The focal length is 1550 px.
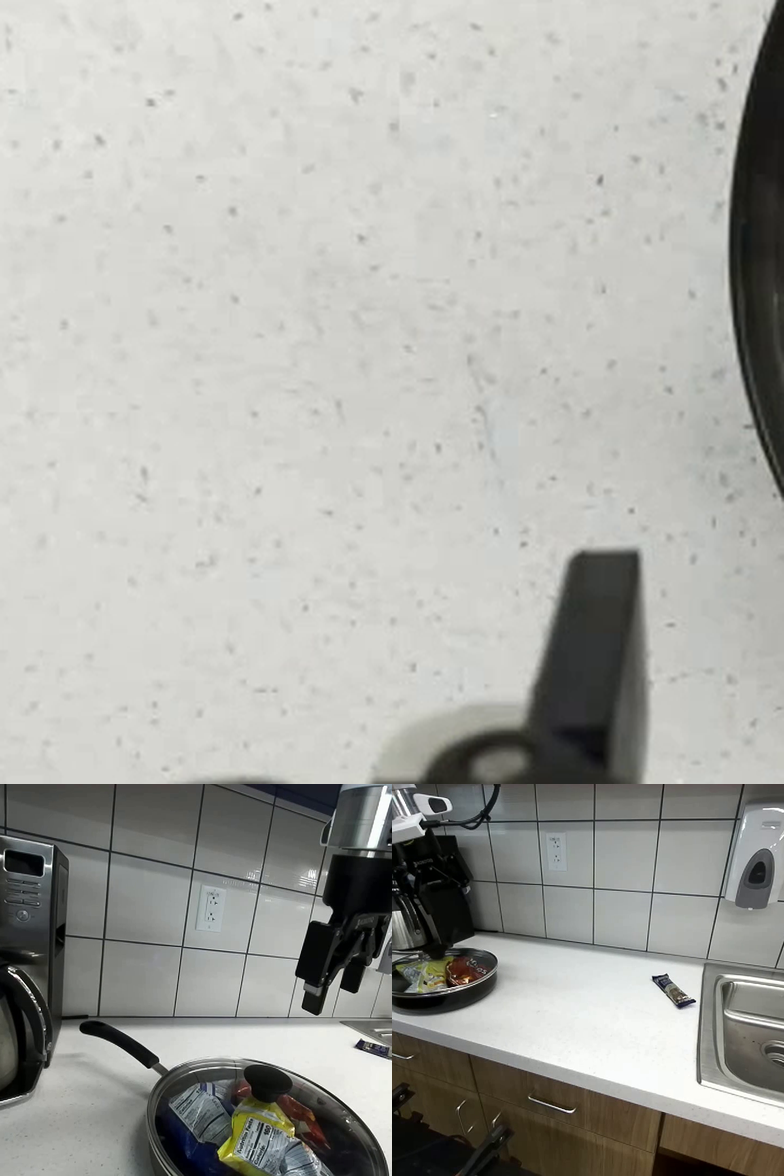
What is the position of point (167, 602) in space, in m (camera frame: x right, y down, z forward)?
(-0.066, 0.065, 0.507)

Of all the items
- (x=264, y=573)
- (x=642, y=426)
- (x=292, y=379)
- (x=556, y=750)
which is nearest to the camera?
(x=556, y=750)

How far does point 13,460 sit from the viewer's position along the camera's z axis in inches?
19.87

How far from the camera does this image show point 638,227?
0.39 m

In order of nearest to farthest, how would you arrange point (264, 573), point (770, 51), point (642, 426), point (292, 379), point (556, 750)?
point (556, 750) < point (770, 51) < point (642, 426) < point (292, 379) < point (264, 573)

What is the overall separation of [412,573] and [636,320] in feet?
0.37

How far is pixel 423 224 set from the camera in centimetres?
41.2

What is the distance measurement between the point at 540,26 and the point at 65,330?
6.84 inches

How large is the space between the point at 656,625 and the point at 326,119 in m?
0.17

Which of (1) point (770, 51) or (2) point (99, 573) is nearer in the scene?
(1) point (770, 51)

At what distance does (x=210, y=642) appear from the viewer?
50.7cm

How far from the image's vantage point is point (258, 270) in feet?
1.44

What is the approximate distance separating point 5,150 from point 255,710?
185 millimetres

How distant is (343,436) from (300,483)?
0.076 ft

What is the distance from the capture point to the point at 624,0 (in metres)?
0.36

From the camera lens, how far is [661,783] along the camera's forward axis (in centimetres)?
46.1

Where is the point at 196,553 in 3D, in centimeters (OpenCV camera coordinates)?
(-5.6, 4.9, 49.3)

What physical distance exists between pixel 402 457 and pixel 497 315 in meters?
0.06

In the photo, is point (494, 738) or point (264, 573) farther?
point (264, 573)

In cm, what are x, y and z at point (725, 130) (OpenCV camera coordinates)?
(7.9, -6.3, 36.7)

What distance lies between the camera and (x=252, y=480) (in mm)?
473

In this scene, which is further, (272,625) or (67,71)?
(272,625)

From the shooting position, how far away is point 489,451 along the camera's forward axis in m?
0.43
